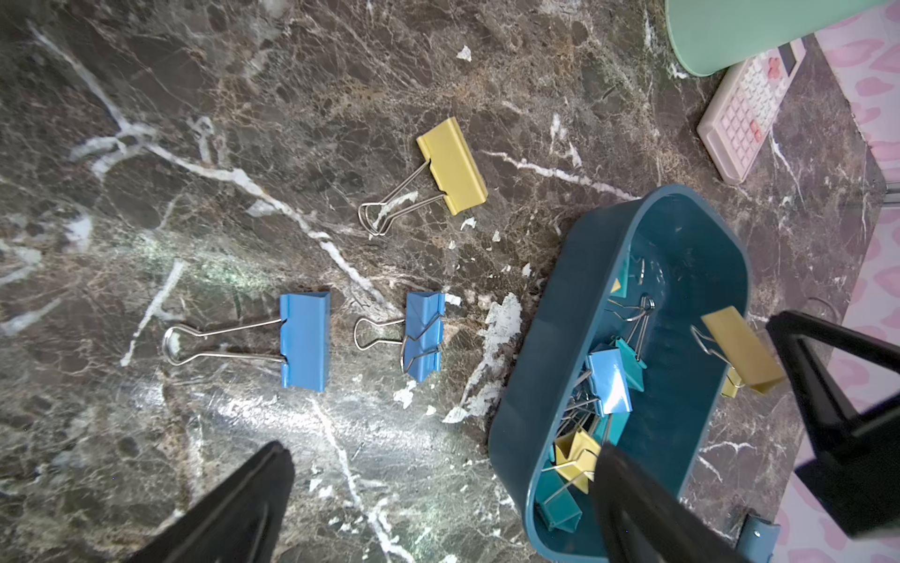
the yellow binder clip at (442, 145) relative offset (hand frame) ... right by 0.2 centimetres, up by 7.0 centimetres, forward by 14.4 centimetres
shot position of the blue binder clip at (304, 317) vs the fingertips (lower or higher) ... higher
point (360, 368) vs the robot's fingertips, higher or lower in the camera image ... higher
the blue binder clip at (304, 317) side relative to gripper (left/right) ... left
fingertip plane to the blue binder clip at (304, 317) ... 8.5 centimetres
